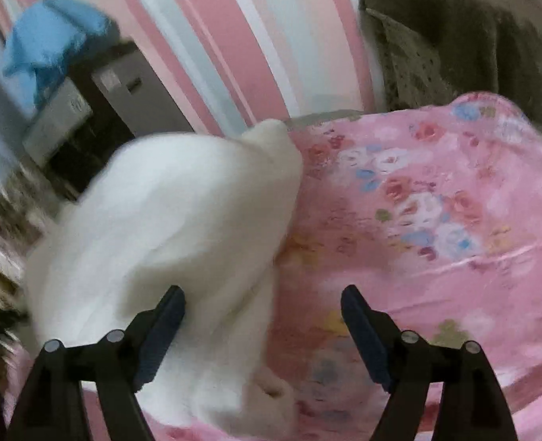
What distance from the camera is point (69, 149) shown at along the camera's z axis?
0.45 m

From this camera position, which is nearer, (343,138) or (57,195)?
(343,138)

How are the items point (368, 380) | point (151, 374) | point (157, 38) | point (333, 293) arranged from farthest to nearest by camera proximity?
point (157, 38)
point (333, 293)
point (368, 380)
point (151, 374)

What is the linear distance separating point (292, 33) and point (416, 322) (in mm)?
709

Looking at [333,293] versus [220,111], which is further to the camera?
[220,111]

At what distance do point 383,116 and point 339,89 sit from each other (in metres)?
0.50

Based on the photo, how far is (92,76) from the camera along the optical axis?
371 mm

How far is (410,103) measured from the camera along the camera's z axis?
1.649ft

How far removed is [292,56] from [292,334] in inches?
27.61

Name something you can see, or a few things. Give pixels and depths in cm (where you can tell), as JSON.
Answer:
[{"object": "cloth", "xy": [51, 35]}, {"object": "cushion", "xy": [471, 35]}, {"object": "cabinet", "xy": [102, 103], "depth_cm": 40.8}]

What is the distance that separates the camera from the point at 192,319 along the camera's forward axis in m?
0.12

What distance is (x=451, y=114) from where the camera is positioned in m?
0.21

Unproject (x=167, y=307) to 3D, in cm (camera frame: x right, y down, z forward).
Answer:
(-4.5, 3.8, 9.5)

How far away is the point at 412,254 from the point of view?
5.98 inches

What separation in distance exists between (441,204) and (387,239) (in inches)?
2.28

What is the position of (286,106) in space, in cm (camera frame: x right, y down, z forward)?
(5.2, -36.4, 72.2)

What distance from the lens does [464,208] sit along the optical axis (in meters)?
0.15

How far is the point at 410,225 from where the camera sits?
6.53 inches
